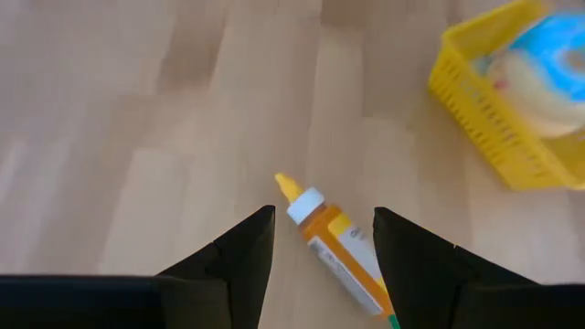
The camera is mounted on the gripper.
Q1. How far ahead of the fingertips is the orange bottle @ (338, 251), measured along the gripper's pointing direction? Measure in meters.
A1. The orange bottle @ (338, 251): 0.068 meters.

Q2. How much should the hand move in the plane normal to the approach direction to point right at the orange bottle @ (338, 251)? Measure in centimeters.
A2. Move 1.8 centimeters to the right and 6.4 centimeters down.

